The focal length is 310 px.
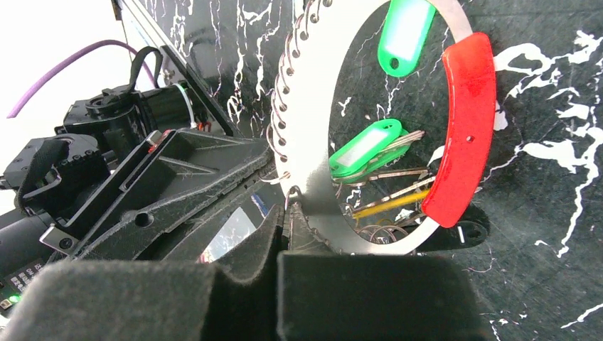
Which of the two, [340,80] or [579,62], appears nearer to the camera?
[579,62]

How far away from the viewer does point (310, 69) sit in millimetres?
125

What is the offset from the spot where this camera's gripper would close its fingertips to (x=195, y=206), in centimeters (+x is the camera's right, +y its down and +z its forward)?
(-4.9, 0.0, 1.7)

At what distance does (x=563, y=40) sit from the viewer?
4.16 inches

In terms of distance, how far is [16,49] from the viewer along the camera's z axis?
20.38 inches

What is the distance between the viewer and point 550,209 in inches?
5.03

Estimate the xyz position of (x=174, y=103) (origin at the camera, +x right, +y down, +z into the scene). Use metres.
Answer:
(-0.164, -0.091, 0.395)

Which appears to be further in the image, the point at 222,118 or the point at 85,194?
the point at 222,118

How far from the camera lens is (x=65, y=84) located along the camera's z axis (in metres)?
0.594

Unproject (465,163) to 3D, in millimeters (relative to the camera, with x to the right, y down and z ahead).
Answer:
(71, -4, 133)

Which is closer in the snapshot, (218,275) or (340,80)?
(218,275)

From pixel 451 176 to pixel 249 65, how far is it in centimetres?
20.5

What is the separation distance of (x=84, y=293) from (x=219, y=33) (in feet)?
1.021

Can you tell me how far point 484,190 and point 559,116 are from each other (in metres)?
0.046

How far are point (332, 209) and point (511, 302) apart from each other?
10.7 centimetres

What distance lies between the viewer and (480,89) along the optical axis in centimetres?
12.1

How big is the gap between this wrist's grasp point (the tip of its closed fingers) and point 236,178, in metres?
0.033

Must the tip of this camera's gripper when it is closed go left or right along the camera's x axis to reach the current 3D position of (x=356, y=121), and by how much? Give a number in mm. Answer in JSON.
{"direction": "right", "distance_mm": 43}

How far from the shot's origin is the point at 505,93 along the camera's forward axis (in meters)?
0.125

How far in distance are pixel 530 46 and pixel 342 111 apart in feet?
0.354

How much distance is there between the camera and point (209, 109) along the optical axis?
39.2 centimetres

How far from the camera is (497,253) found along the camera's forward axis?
15.4 centimetres

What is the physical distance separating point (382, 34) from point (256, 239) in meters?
0.122

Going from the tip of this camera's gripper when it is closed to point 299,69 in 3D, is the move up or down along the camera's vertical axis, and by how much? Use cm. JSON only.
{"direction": "up", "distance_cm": 6.0}

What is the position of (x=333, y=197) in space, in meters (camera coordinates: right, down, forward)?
(0.015, 0.011, 0.145)

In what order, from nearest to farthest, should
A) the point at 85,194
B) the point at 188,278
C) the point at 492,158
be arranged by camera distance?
the point at 188,278 → the point at 492,158 → the point at 85,194

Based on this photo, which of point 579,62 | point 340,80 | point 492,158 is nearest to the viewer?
point 579,62
